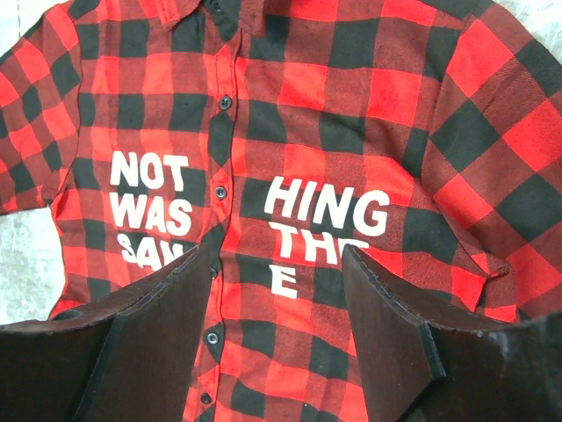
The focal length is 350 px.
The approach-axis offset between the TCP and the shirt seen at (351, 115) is 152 millimetres.
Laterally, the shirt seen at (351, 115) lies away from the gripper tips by 55 millimetres right.
